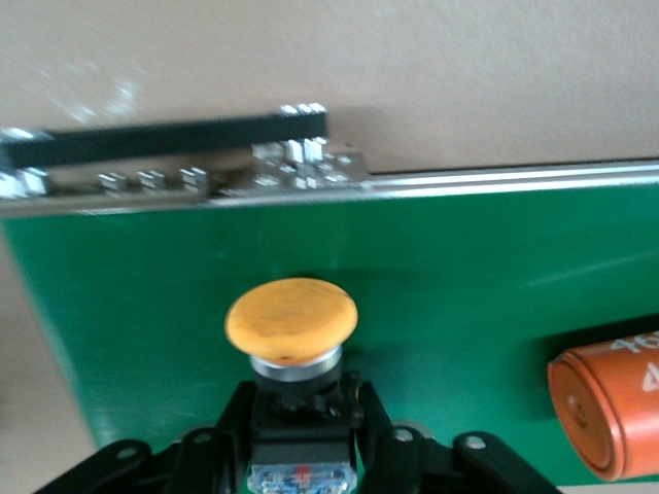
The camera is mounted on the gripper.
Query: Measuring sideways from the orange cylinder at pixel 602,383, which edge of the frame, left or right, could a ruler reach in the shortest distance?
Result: right
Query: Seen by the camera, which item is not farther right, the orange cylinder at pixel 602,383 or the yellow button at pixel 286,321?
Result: the yellow button
